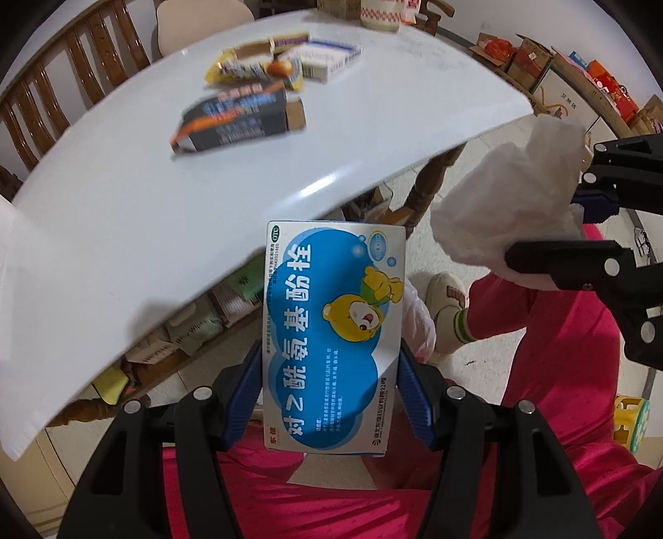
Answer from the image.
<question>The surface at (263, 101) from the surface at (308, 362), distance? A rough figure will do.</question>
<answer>Roughly 7 in</answer>
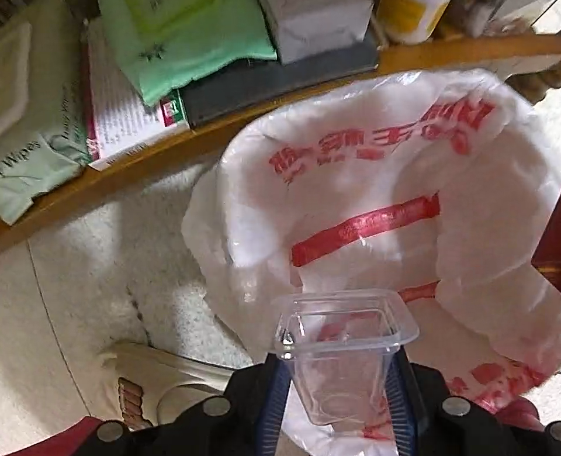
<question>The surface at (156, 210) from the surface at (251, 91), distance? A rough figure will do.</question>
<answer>Roughly 10 in</answer>
